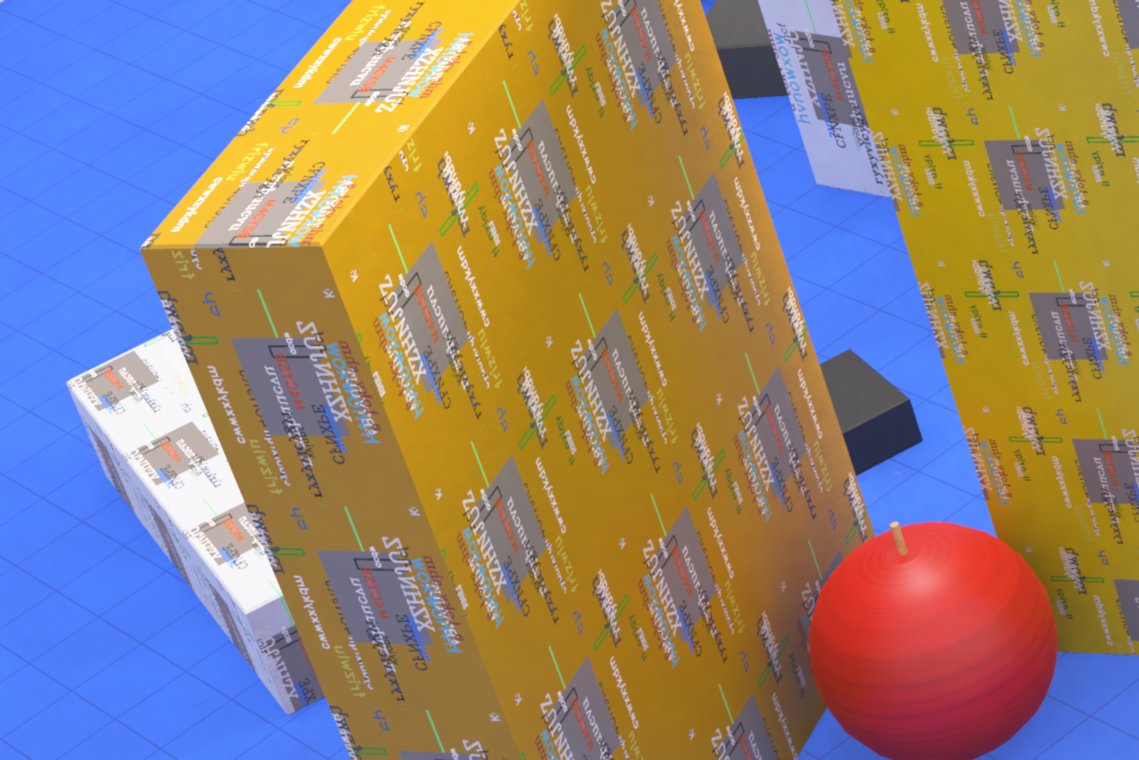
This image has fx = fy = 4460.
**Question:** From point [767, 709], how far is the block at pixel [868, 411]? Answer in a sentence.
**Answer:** A straight line from point [767, 709] to the block at pixel [868, 411] would be 0.5 ft long.

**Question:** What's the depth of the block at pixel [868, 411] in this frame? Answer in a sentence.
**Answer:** The distance between the lens and the block at pixel [868, 411] is 4.7 ft.

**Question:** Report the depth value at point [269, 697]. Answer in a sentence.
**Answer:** The distance between the lens and point [269, 697] is 4.7 ft.

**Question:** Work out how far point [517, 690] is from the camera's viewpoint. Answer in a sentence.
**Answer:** Point [517, 690] is at a depth of 3.9 ft.

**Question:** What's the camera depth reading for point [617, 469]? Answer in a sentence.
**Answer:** In camera coordinates, point [617, 469] has a depth of 4.0 ft.

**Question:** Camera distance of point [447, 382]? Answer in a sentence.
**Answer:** Point [447, 382] has a depth from the camera of 3.8 ft.

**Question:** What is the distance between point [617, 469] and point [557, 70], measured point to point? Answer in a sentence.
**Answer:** Point [617, 469] and point [557, 70] are 0.4 ft apart.

